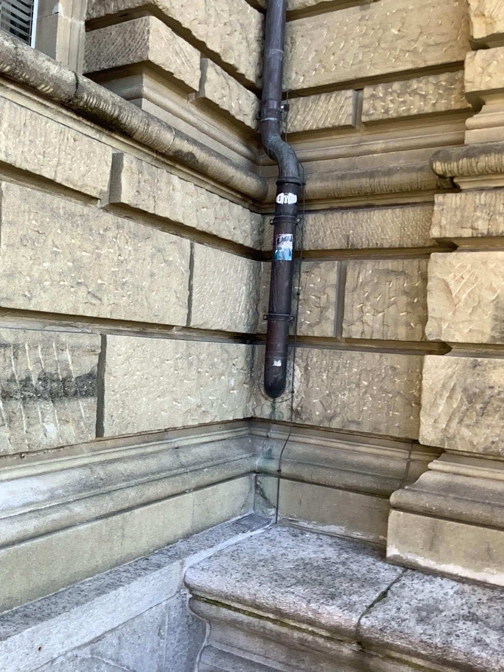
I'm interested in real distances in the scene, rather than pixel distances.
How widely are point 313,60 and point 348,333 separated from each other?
170 centimetres

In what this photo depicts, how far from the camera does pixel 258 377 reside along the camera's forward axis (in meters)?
3.69

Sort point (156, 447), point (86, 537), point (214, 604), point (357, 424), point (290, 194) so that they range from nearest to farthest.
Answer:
point (86, 537), point (214, 604), point (156, 447), point (357, 424), point (290, 194)

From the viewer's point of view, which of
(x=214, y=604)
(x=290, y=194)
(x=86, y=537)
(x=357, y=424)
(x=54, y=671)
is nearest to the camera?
(x=54, y=671)

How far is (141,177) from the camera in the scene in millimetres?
2767

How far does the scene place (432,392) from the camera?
300 centimetres

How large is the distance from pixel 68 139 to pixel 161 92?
880 mm

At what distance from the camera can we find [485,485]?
9.30 ft

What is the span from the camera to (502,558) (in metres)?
2.70

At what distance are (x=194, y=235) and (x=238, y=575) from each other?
1.65 meters

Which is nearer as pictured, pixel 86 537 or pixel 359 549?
pixel 86 537

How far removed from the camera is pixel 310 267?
11.8 feet

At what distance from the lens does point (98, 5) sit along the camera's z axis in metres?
3.08

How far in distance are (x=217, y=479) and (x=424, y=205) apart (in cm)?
182

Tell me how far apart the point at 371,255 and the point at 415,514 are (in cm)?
138

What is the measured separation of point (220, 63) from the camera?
340 centimetres

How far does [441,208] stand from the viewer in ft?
10.0

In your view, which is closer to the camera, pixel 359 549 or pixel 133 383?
pixel 133 383

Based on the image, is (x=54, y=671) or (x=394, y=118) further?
(x=394, y=118)

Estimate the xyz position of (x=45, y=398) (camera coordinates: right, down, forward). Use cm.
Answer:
(-78, 24, 234)

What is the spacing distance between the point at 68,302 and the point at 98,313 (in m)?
0.15

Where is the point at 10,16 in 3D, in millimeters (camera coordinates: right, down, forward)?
(-1182, -1564, 3010)

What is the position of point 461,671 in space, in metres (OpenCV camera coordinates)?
(0.75, 1.19, 2.20)
